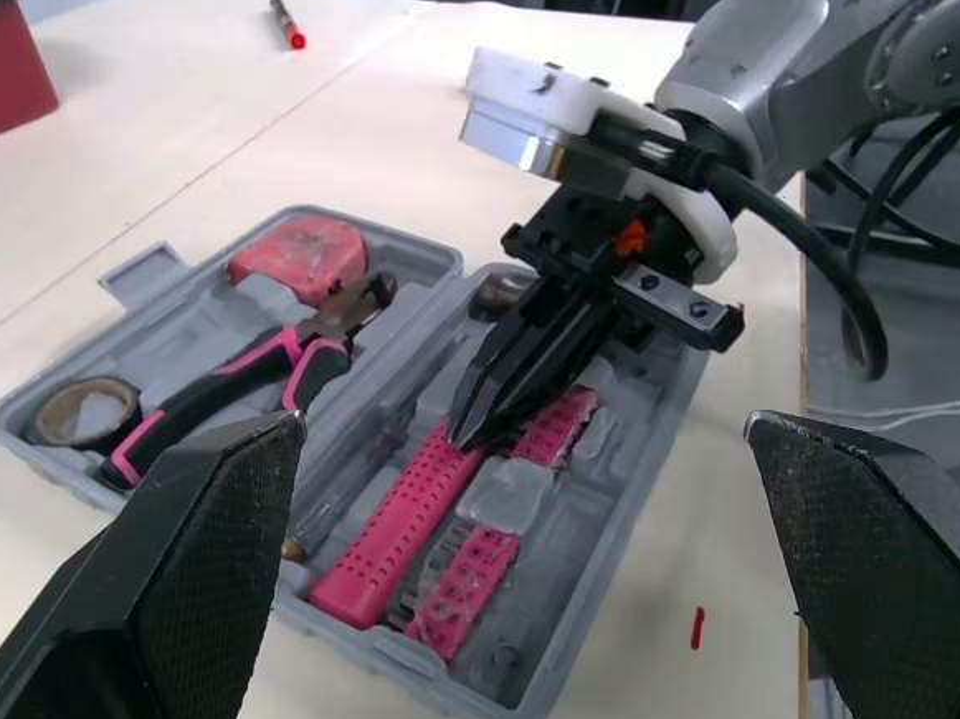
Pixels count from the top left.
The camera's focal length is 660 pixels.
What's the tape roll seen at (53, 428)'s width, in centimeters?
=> 4.0 cm
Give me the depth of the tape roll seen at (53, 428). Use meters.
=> About 0.260 m from the camera.
